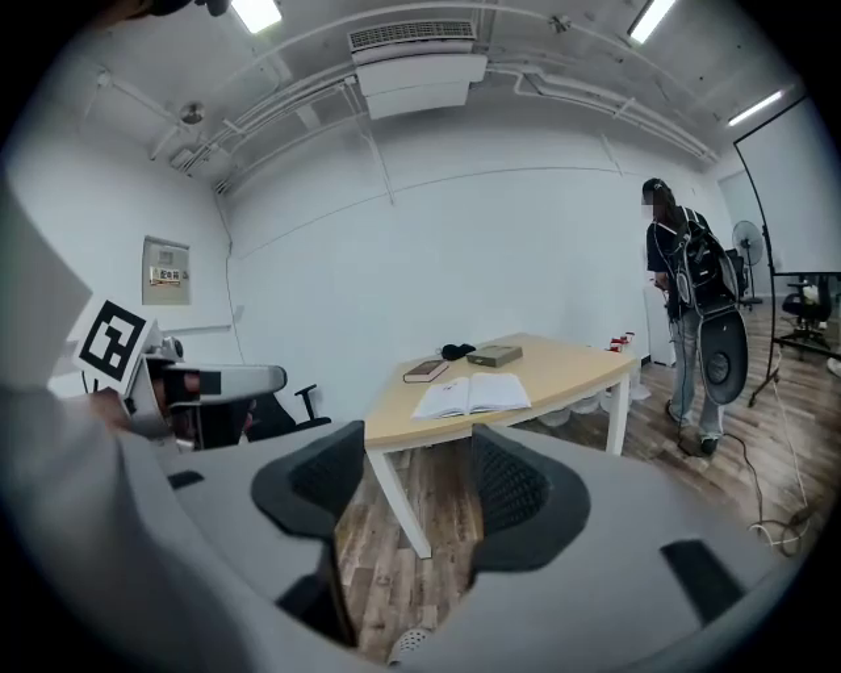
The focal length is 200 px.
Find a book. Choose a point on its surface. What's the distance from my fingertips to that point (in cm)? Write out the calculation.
Where the fingertips would meet: pixel (407, 423), depth ≈ 10.7 cm
Book: pixel (463, 396), depth ≈ 64.4 cm
Ahead = object depth - fingertip depth = 64.4 - 10.7 = 53.7 cm
Right of the fingertips ≈ 15.4 cm
Down from the fingertips ≈ 17.1 cm
Straight-line distance = √(ahead² + right² + down²) = √(53.7² + 15.4² + 17.1²) = 58.4 cm
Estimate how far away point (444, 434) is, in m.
0.527
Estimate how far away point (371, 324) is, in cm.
151.1
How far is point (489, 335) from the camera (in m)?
1.492
